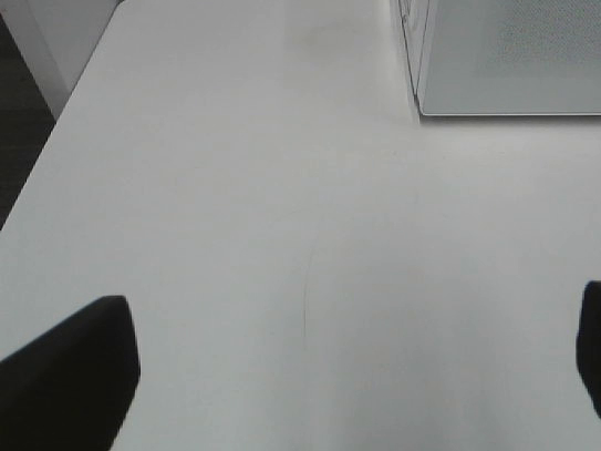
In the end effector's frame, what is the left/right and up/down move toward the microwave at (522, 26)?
Move the gripper 148 mm right and 29 mm up.
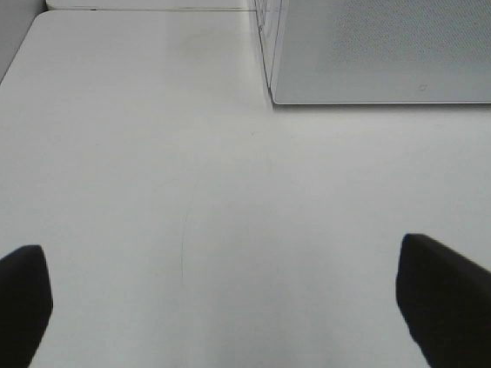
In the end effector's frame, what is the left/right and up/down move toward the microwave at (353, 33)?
Move the gripper 148 mm right and 29 mm up.
